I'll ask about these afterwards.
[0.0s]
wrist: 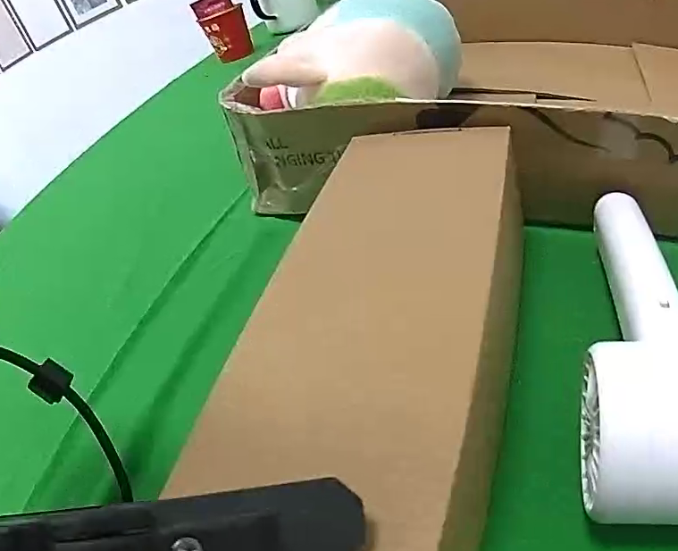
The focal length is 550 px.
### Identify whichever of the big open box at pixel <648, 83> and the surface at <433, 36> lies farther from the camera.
the big open box at pixel <648, 83>

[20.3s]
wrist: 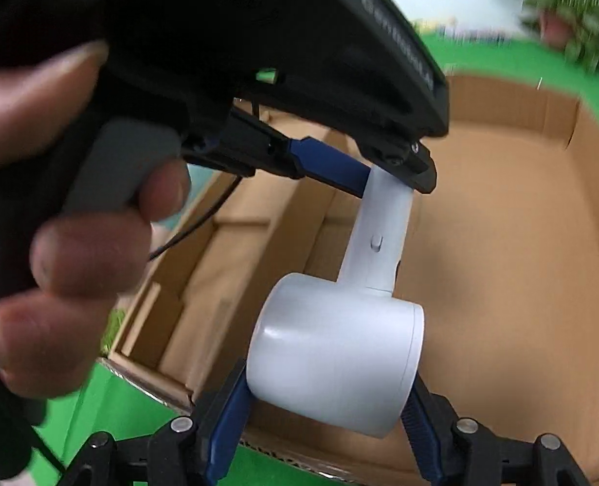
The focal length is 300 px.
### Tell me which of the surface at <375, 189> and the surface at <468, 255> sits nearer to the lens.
the surface at <375, 189>

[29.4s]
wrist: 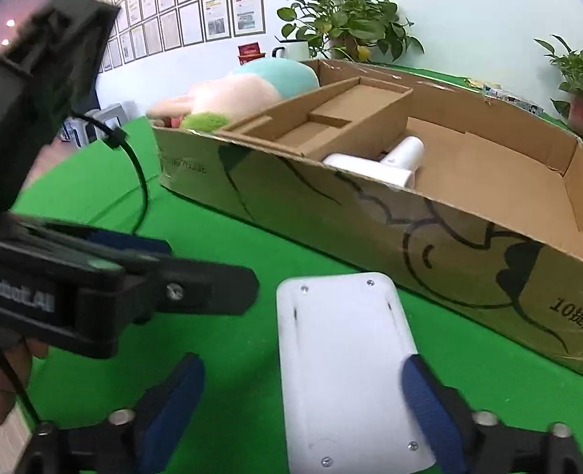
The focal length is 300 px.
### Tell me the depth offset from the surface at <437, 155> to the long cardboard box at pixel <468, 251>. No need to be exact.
-7 inches

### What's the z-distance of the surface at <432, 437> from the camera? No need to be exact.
3 inches

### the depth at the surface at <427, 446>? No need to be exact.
3 inches

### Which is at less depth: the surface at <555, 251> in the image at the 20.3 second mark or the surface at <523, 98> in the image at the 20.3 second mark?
the surface at <555, 251> in the image at the 20.3 second mark

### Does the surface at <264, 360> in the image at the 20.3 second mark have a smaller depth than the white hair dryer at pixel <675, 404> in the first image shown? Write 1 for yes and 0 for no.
1

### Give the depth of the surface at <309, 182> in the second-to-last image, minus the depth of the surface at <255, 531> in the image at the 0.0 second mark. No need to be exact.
5 inches

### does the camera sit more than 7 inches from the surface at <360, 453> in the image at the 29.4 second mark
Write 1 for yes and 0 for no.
0

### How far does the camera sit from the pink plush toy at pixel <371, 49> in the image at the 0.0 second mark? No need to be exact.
12 inches

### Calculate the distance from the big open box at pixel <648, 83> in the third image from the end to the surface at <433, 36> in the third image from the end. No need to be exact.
8 inches

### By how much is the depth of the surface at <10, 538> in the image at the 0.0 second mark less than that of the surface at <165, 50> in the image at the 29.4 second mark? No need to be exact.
66 inches

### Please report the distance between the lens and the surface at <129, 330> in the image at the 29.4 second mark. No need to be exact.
6 inches

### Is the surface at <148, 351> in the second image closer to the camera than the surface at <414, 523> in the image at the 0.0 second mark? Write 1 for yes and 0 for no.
0

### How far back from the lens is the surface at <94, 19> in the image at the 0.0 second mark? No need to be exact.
62 inches

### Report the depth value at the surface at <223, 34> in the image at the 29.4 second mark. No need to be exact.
56 inches

